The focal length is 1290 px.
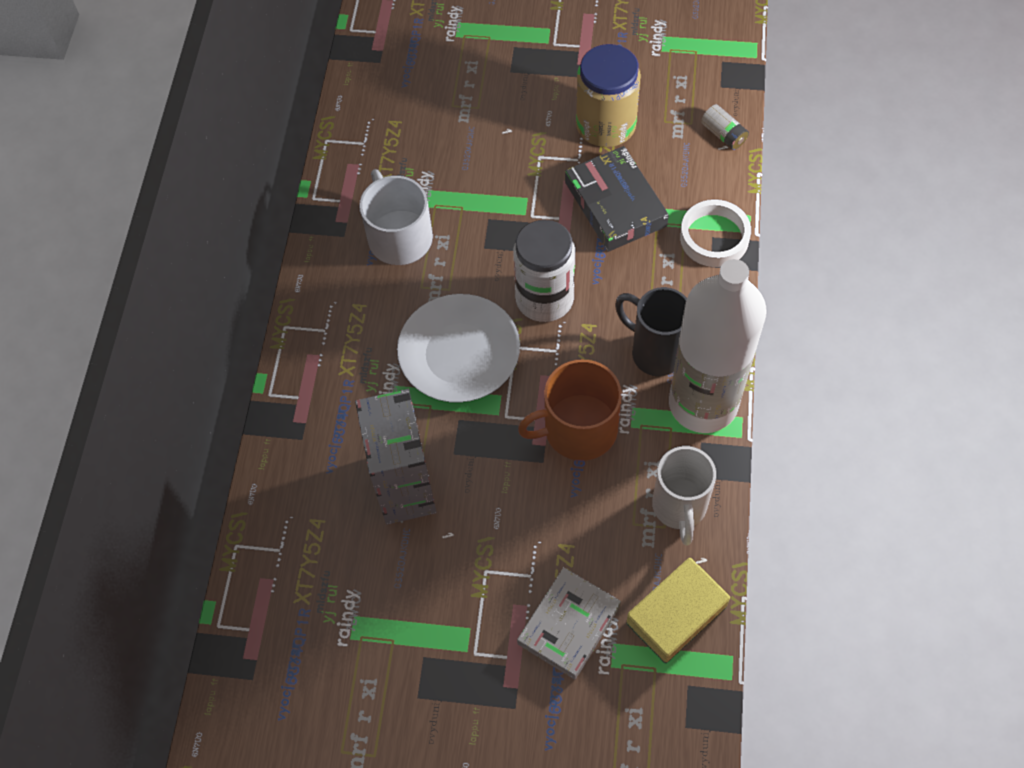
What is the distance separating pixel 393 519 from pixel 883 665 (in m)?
1.04

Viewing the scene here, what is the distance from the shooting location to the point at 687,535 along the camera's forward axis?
1475 mm

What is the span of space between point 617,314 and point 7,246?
1.52 m

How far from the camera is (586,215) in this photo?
1752 mm

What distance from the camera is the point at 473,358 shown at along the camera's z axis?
1.66 meters

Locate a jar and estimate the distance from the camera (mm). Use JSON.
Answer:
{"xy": [607, 95], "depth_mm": 1711}

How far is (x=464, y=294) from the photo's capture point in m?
1.68

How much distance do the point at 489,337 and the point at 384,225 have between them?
8.99 inches

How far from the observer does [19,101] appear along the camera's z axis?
9.120 ft

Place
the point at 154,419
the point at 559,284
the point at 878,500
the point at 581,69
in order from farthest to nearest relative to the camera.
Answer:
the point at 878,500, the point at 581,69, the point at 559,284, the point at 154,419

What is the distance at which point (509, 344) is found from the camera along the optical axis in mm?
1653

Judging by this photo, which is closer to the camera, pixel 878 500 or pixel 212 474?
pixel 212 474

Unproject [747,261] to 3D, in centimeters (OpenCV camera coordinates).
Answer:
(31.4, -16.3, 171.8)

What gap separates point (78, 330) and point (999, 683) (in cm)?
180.9

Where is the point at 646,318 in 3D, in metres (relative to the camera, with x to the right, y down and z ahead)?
(0.170, -0.083, 1.628)

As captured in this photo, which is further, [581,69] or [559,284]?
[581,69]

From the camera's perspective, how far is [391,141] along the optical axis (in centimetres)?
182.4

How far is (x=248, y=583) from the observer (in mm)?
1536
